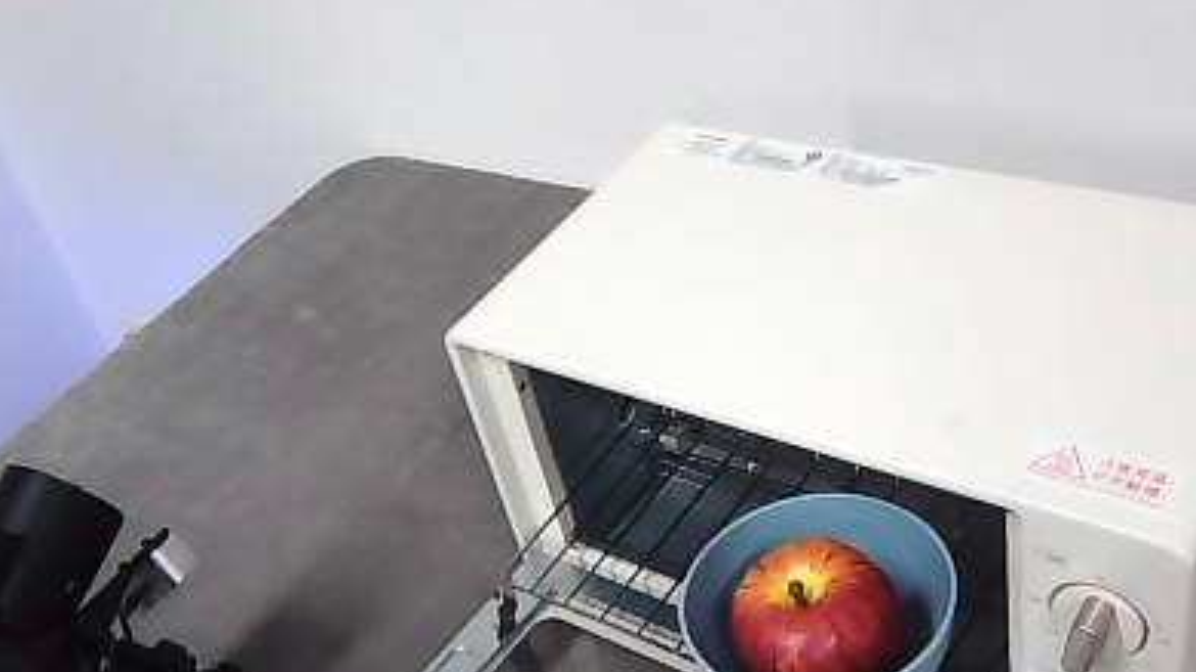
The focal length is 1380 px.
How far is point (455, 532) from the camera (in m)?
0.867
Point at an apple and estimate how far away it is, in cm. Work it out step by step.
Position in the image: (814, 612)
Endpoints: (731, 618), (900, 618)
Size in pixels = 900 - 731 = 169 px
True size: about 7.1 cm
Distance from the camera = focal length * true size / size in pixels = 1380 * 7.1 / 169 = 58.0 cm
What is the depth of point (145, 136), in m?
1.401
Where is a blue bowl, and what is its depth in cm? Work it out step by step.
Position in the image: (884, 529)
Endpoints: (679, 615), (952, 615)
Size in pixels = 952 - 679 = 273 px
True size: about 11.8 cm
Distance from the camera = focal length * true size / size in pixels = 1380 * 11.8 / 273 = 59.6 cm
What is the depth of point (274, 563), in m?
0.885
